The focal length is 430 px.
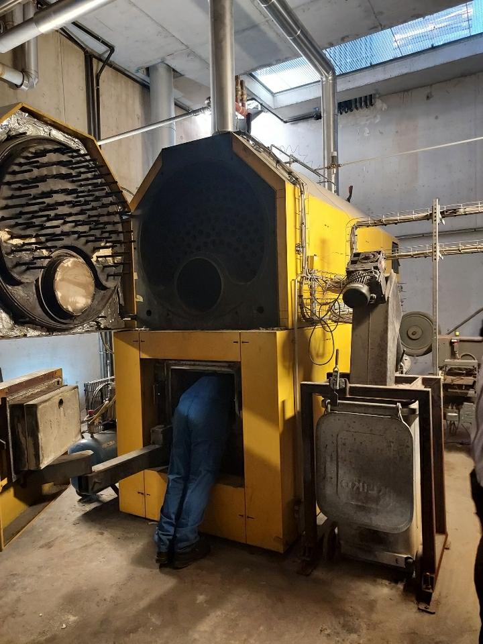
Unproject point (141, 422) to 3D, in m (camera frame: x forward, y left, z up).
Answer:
(2.93, 0.68, -0.69)

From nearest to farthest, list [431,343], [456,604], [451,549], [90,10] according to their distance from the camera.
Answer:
1. [456,604]
2. [451,549]
3. [90,10]
4. [431,343]

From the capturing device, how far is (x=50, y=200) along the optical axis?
158 centimetres

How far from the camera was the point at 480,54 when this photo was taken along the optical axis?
527cm

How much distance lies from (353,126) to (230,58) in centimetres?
403

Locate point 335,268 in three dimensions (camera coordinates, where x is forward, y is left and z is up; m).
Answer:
(3.38, -0.73, 0.42)

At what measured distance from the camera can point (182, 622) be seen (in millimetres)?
2008

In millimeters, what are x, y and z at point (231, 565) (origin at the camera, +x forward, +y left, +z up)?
(2438, 59, -1380)

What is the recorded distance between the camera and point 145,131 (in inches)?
219

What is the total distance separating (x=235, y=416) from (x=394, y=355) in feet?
3.60

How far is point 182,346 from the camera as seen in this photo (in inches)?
109

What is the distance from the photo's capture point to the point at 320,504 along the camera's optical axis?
7.51 ft

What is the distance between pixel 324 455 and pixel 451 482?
193cm

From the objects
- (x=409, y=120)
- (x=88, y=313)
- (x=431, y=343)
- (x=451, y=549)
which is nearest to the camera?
(x=88, y=313)

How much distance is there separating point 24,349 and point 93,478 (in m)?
3.11

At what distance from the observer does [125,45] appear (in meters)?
4.86

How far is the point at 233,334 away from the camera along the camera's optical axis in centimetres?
258

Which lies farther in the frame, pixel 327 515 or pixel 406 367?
pixel 406 367

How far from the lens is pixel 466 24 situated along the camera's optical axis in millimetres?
5102

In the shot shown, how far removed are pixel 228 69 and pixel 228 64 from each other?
3 cm

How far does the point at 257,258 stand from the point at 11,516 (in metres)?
1.89

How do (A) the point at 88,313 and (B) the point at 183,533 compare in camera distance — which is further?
(B) the point at 183,533
